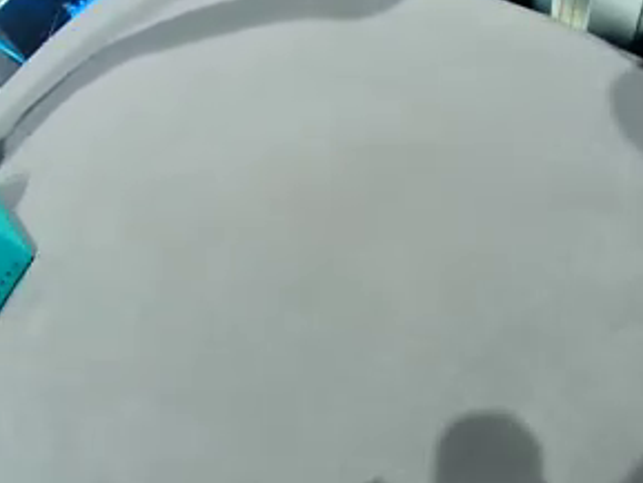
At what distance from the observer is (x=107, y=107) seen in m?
0.613

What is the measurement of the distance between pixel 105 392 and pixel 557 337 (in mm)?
384

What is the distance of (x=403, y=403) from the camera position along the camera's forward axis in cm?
31.1

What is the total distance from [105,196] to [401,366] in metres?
0.391

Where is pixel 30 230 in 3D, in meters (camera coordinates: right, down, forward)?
(-0.382, -0.037, 0.536)

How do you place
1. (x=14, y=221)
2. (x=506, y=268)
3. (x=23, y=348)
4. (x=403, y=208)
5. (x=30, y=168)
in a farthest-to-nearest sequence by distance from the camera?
(x=30, y=168), (x=14, y=221), (x=23, y=348), (x=403, y=208), (x=506, y=268)

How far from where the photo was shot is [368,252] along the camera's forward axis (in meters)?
0.379

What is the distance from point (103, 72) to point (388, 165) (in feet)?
1.770

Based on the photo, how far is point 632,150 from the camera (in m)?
0.368

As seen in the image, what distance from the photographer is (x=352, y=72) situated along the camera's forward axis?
1.638 feet

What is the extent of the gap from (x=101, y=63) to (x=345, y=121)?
0.507 m

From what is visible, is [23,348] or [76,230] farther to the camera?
[76,230]

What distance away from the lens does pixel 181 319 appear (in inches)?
15.62

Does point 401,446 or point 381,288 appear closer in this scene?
point 401,446

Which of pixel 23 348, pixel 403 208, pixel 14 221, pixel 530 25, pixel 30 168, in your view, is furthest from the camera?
pixel 30 168

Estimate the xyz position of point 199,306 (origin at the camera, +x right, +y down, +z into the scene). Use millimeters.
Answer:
(-107, 52, 398)

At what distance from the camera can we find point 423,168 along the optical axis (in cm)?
40.8

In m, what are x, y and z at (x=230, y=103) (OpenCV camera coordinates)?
(-0.107, -0.162, 0.526)

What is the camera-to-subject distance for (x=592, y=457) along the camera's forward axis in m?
0.255

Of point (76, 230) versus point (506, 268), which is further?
point (76, 230)

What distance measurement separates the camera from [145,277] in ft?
1.418

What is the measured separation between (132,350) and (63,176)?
30.9 cm

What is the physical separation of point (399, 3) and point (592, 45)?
24.4 cm
